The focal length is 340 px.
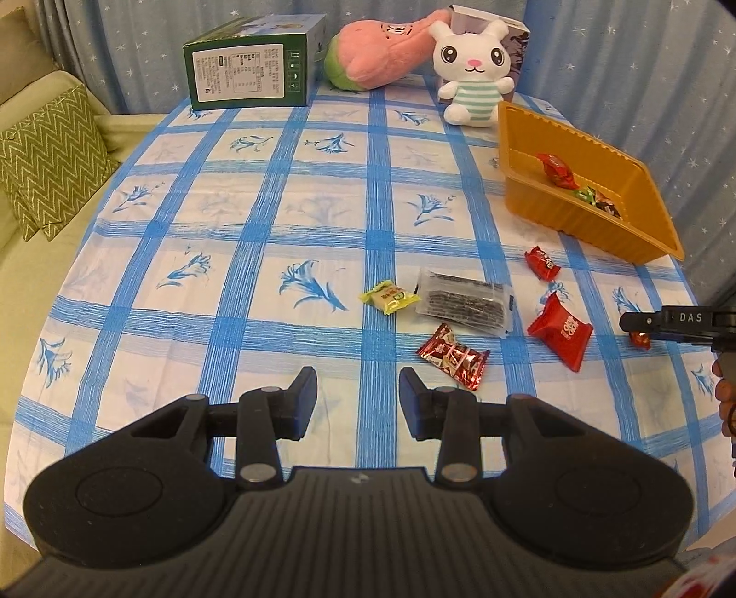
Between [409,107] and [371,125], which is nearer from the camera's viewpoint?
[371,125]

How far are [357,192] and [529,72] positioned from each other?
654 millimetres

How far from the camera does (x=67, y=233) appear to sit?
2.490ft

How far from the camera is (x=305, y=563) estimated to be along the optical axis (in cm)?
3.9

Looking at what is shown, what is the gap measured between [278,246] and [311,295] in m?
0.064

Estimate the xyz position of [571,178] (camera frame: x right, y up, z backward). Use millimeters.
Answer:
(299, 159, -398)

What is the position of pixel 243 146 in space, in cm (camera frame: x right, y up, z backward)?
(-15.5, 19.4, -41.4)

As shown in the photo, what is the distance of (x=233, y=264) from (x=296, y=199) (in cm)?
10.5

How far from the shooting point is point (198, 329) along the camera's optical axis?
261 mm

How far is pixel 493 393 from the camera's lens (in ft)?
0.809

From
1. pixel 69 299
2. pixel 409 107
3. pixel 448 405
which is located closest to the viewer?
pixel 448 405

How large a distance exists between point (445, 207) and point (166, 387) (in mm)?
329

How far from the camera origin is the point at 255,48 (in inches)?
15.99

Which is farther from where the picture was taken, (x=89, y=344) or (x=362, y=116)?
(x=362, y=116)

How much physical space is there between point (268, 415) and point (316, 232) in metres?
0.265

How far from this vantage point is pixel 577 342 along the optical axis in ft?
0.837

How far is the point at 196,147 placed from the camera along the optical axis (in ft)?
1.350

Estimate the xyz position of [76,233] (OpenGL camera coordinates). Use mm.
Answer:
(-854, 173, -762)

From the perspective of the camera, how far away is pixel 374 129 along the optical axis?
45.7 cm

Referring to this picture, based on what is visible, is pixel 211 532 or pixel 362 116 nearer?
pixel 211 532

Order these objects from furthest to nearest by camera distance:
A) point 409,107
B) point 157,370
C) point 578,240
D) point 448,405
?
point 409,107 → point 578,240 → point 157,370 → point 448,405

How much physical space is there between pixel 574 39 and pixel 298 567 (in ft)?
3.088

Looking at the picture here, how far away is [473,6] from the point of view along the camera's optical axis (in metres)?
0.503
